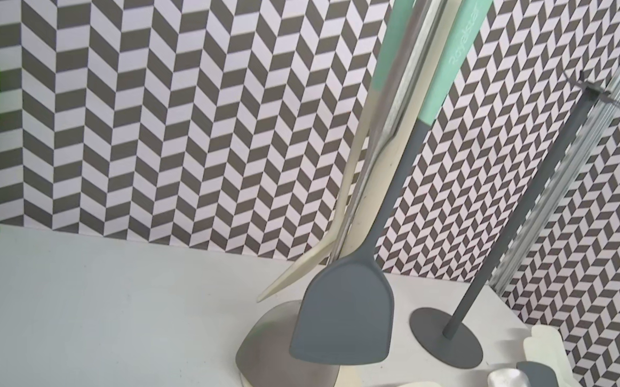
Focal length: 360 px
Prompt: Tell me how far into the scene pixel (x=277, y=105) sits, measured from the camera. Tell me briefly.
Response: About 534 mm from the camera.

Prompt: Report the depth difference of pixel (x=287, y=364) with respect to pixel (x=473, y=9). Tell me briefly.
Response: 111 mm more distance.

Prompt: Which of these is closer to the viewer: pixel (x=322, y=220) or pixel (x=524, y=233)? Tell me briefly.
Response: That's pixel (x=322, y=220).

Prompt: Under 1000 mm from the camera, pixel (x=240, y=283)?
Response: yes

